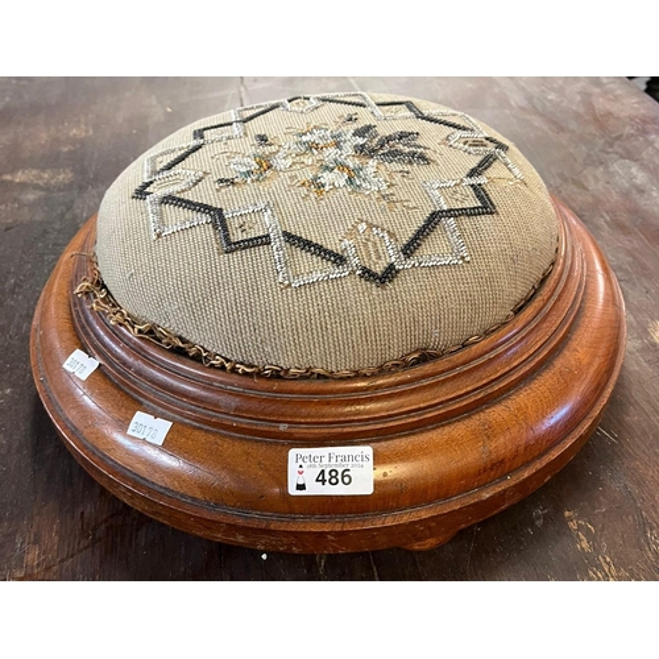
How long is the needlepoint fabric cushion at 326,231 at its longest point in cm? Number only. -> 25.5
